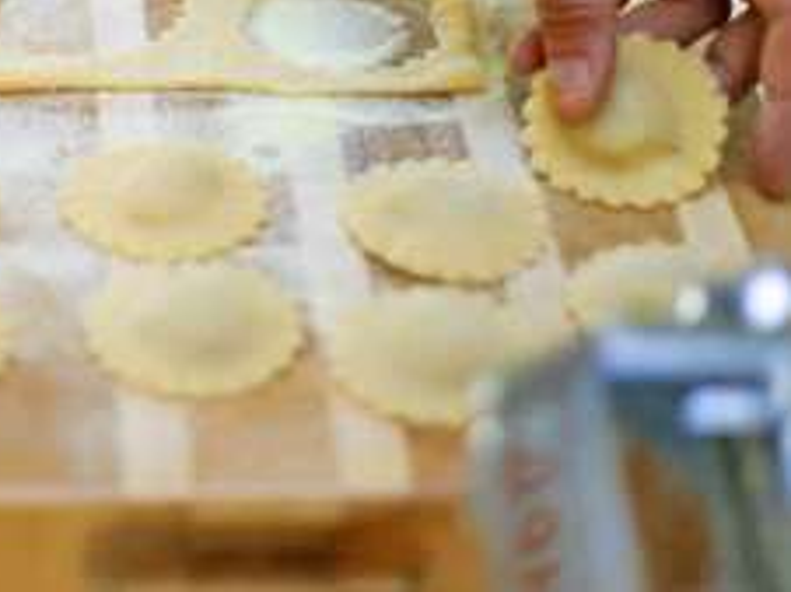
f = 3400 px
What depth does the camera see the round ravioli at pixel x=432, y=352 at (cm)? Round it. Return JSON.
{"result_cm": 93}
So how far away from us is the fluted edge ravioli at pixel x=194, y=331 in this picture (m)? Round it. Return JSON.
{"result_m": 0.94}
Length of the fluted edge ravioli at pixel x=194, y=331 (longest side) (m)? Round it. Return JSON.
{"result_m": 0.06}
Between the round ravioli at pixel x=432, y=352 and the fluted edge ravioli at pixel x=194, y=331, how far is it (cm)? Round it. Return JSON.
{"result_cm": 7}
